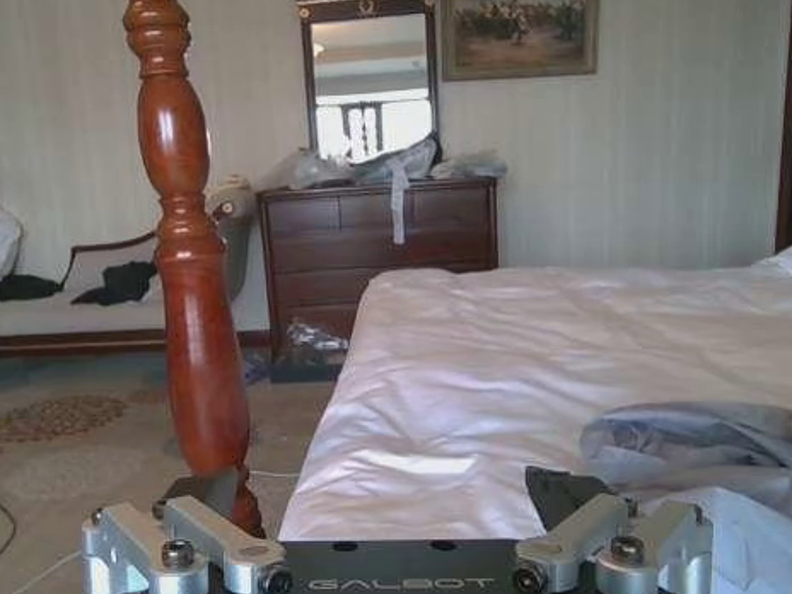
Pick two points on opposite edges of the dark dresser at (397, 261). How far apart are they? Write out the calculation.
Physical span ≈ 115.1 cm
Edge pixels: (266, 273), (496, 252)
Span in pixels = √((496 − 266)² + (273 − 252)²) = 231 px
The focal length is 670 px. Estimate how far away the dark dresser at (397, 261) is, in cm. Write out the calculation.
Distance = focal length × physical span ÷ span in pixels = 670 × 115.1 ÷ 231 = 333.8 cm
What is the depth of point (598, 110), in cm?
361.5
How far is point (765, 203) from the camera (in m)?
3.647
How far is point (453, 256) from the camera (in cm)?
333.5
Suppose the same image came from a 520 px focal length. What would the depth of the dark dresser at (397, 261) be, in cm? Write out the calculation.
Distance = focal length × physical span ÷ span in pixels = 520 × 115.1 ÷ 231 = 259.1 cm
